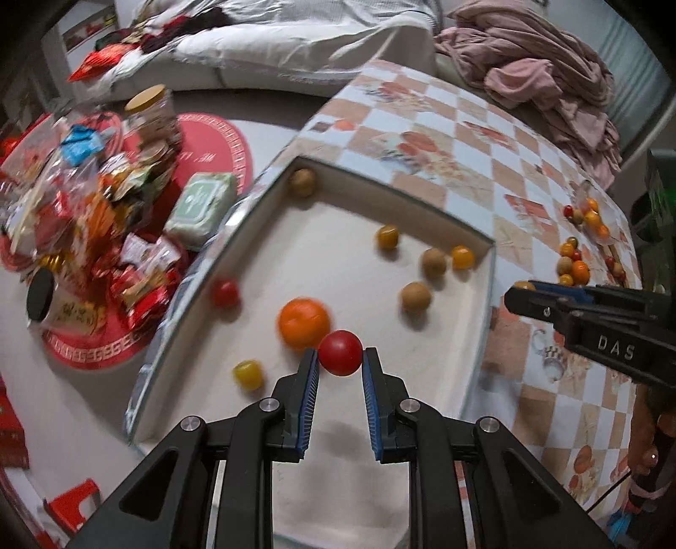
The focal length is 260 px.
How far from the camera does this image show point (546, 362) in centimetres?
21.1

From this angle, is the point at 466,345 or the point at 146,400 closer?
the point at 146,400

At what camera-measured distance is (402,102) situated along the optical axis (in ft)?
1.125

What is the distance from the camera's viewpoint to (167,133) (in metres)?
0.444

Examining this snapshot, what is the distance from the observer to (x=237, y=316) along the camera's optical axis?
0.193m

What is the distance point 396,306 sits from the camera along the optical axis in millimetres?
211

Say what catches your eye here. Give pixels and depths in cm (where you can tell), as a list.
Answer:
- white sofa (271, 47)
- jar (154, 114): 38.3 cm
- red cherry tomato (340, 353): 11.1 cm
- white tray (486, 304): 19.0 cm
- green box (203, 207): 38.5 cm

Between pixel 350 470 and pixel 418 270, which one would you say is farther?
pixel 418 270

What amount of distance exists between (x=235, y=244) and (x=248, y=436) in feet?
0.530

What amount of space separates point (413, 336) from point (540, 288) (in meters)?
0.109

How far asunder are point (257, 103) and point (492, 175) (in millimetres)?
1352

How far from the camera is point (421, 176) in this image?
0.908 feet

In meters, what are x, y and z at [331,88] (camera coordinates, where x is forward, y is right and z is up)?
(0.854, -0.039, 0.835)

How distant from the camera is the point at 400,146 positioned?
0.294 m

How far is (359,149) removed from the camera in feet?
0.927

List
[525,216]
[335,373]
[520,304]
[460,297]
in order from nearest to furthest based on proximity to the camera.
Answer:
[335,373] < [520,304] < [460,297] < [525,216]

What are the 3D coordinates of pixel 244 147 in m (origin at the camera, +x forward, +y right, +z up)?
(0.527, -0.229, 0.337)

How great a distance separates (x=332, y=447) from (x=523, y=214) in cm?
35.4
